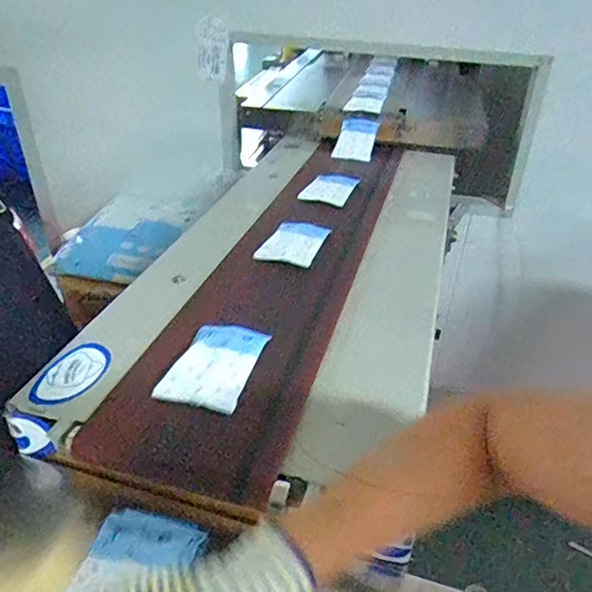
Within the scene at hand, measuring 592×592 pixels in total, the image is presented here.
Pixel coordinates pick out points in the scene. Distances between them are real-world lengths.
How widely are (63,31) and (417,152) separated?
36.03 inches

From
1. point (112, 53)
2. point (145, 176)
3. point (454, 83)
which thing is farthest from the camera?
point (145, 176)

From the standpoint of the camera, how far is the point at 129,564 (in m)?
0.441

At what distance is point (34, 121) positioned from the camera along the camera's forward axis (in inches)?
57.14

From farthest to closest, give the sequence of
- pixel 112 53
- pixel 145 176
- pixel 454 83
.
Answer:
1. pixel 145 176
2. pixel 112 53
3. pixel 454 83

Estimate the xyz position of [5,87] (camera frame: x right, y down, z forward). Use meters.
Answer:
(-0.767, -0.551, 1.393)

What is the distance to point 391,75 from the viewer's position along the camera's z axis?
139.7 cm

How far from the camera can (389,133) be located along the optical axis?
1.260m

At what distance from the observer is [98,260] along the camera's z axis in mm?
1230

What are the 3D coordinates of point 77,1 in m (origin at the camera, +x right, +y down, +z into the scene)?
(-0.517, -0.700, 1.253)

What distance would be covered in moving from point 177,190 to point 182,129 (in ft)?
0.559

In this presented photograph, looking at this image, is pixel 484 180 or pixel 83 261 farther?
pixel 484 180

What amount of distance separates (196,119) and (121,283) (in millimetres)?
467

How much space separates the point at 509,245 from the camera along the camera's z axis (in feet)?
4.670

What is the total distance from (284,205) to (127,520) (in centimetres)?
63.0

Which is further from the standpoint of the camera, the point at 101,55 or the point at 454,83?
the point at 101,55

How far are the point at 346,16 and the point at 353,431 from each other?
988 mm

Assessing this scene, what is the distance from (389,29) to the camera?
1.117 metres

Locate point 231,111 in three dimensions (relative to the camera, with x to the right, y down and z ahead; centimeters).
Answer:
(-16.3, -46.7, 134.0)

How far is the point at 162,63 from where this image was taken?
1291 mm

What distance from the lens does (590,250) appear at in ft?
4.168

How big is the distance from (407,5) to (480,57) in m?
0.234

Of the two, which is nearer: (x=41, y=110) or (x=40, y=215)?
(x=41, y=110)
